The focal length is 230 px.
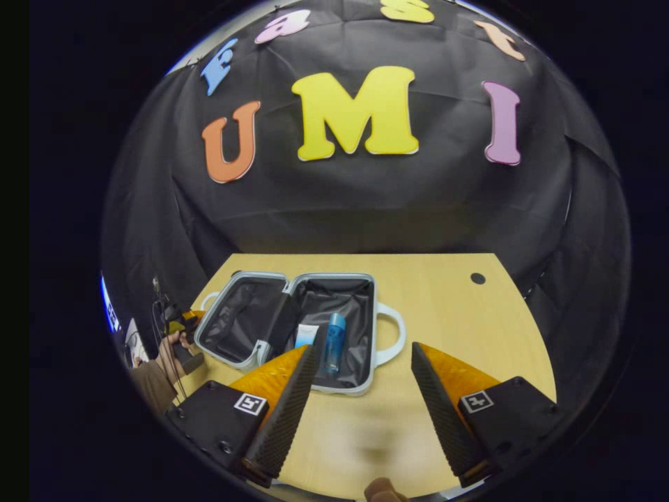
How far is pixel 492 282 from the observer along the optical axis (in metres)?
0.558

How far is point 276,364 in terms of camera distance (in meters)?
0.115

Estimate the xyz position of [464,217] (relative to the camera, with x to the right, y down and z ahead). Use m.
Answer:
(0.424, -0.130, 0.624)

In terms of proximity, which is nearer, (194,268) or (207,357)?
(207,357)

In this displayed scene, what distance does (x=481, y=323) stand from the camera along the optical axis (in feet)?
1.449

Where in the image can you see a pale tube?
(307, 336)

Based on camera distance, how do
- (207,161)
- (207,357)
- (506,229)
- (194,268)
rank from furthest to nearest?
(194,268), (207,161), (506,229), (207,357)

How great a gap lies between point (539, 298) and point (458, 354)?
2.855 feet

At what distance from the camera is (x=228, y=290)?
613mm

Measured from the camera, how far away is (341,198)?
2.293 feet

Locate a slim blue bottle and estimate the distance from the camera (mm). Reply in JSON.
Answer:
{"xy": [336, 341], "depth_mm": 439}

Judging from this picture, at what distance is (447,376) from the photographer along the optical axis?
88 mm

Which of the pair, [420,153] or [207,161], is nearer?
[420,153]

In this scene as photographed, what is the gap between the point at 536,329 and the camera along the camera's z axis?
14.20 inches

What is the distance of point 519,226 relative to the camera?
59.0cm

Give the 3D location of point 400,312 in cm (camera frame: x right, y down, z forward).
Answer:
(16.9, 18.2, 53.5)

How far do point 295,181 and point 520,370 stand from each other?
907 mm

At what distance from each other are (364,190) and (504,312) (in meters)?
0.593

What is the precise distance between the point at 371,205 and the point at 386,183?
98 millimetres
